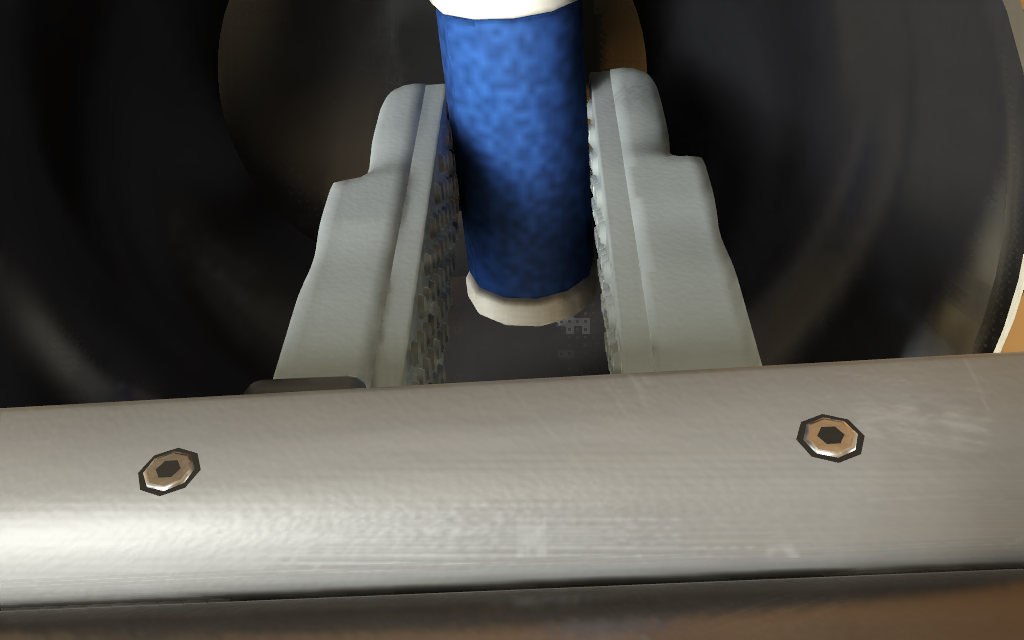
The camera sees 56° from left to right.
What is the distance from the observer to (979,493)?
0.066 meters

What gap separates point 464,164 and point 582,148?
1.8 centimetres

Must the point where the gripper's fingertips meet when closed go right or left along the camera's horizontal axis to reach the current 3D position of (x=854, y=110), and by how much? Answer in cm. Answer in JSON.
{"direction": "right", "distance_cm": 4.6}

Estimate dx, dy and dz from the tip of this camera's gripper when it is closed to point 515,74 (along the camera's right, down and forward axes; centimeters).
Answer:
(-0.1, -0.3, -2.4)

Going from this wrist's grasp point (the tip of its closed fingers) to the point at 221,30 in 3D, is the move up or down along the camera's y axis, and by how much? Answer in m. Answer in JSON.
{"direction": "up", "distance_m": 0.019}

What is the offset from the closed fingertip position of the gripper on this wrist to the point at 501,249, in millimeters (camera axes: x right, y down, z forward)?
(-3, 20, -8)

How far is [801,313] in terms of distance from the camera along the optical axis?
15.3cm

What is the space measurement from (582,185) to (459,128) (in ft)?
0.070

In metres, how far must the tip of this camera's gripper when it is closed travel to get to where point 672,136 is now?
0.033

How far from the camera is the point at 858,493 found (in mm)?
67

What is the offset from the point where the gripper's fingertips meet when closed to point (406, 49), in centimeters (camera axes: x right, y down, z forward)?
(-2.1, -1.7, 1.2)

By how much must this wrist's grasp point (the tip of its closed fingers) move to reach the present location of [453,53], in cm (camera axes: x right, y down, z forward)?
(-1.0, -0.7, -2.2)

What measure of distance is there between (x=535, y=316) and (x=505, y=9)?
5.0 centimetres

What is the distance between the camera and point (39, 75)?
13.6 cm

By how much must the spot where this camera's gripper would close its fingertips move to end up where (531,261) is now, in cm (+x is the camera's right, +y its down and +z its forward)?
(0.1, 2.2, -0.8)

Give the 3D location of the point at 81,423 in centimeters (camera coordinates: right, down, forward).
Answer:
(-3.6, 0.9, 8.0)

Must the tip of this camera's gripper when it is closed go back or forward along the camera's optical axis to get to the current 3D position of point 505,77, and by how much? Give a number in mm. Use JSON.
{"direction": "back", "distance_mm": 24}

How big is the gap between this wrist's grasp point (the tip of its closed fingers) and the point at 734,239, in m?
0.043

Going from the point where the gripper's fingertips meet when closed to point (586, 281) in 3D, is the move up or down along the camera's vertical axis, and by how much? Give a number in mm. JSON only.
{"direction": "down", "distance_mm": 25}

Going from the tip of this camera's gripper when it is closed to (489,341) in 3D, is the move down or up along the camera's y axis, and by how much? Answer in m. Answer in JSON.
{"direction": "down", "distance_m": 0.036}
